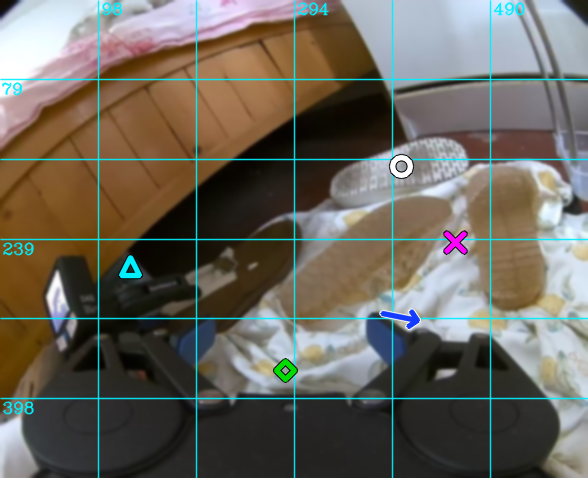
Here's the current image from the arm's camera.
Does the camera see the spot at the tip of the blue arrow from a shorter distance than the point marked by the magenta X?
Yes.
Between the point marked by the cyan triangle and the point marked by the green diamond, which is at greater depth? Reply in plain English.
the point marked by the cyan triangle
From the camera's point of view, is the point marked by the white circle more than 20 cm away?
Yes.
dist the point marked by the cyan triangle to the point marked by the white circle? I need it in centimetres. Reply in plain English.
roughly 51.5 cm
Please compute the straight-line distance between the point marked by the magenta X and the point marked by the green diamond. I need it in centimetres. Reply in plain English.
About 22.5 cm, straight-line.
